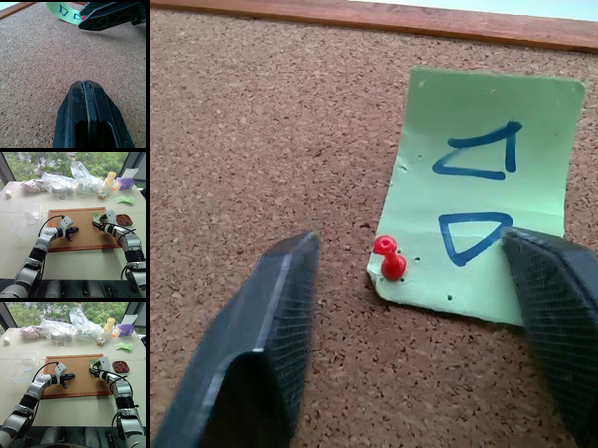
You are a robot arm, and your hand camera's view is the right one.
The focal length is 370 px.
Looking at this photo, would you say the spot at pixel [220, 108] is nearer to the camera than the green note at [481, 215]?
Nope.
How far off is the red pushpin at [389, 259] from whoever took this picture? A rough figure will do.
10 centimeters.
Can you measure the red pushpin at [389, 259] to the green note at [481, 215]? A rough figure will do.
3 centimeters.
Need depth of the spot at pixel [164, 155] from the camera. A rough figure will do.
13 centimeters.
